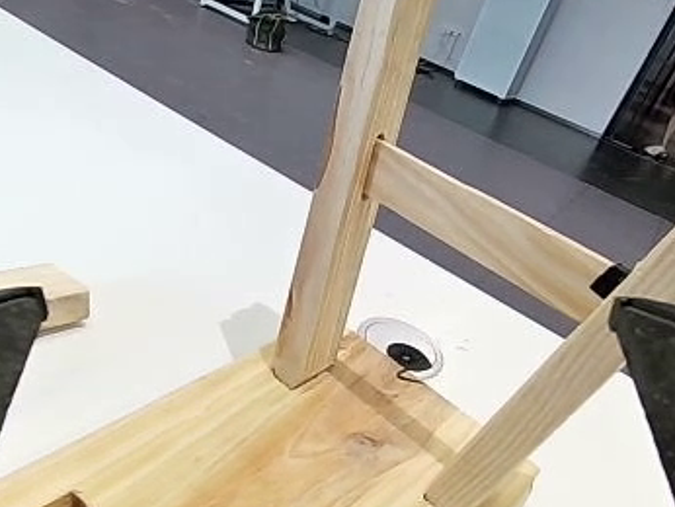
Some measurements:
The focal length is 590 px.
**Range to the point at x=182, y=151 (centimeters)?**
54.1 centimeters.

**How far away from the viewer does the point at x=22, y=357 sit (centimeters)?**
8.8 centimeters.

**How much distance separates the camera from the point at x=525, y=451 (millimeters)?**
231 millimeters.

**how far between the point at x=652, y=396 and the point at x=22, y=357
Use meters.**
0.093 meters.

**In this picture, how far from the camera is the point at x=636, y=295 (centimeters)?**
19.3 centimeters.

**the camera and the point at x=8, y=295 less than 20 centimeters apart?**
Yep.

